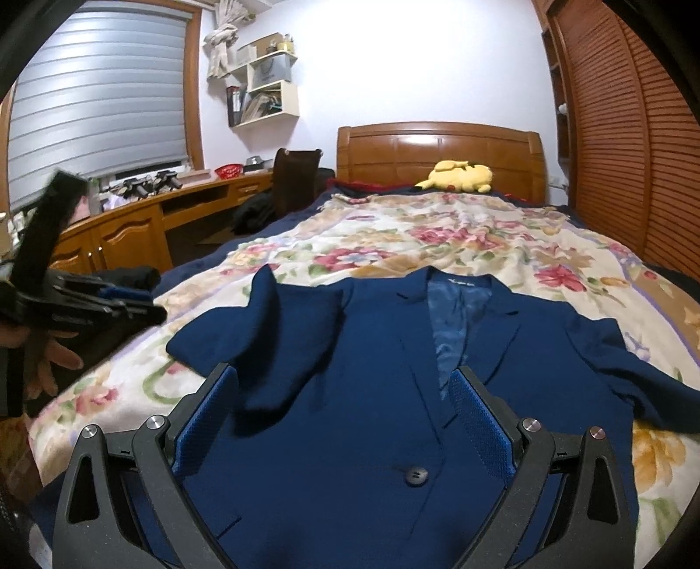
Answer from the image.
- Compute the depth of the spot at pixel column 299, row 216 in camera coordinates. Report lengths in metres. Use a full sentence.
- Seen from the camera, the spot at pixel column 299, row 216 lies at a depth of 1.24 meters.
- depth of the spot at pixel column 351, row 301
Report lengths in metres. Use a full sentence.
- The camera's distance to the spot at pixel column 351, row 301 comes out to 0.43 meters.
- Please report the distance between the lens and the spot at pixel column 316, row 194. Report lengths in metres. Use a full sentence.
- The spot at pixel column 316, row 194 sits 1.64 meters from the camera.
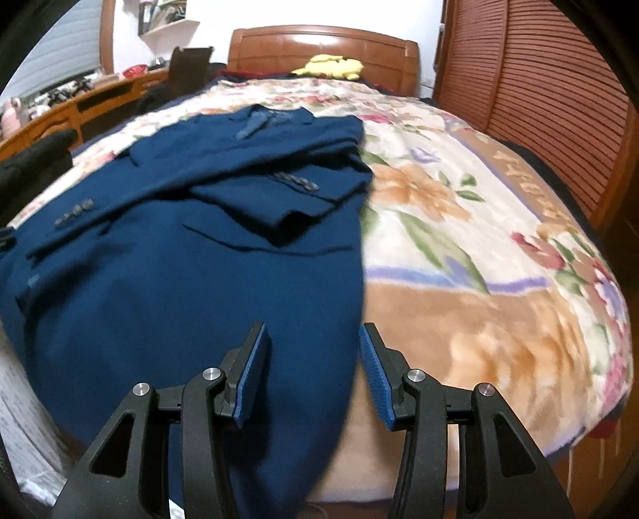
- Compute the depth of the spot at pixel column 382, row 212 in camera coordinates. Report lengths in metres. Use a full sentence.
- Seen from the camera, the spot at pixel column 382, row 212 lies at a depth of 0.24 meters.
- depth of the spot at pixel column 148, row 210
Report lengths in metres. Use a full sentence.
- The camera's distance to the spot at pixel column 148, row 210 comes out to 0.18 meters.
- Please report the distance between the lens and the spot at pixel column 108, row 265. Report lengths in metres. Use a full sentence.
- The spot at pixel column 108, row 265 sits 0.14 meters from the camera.
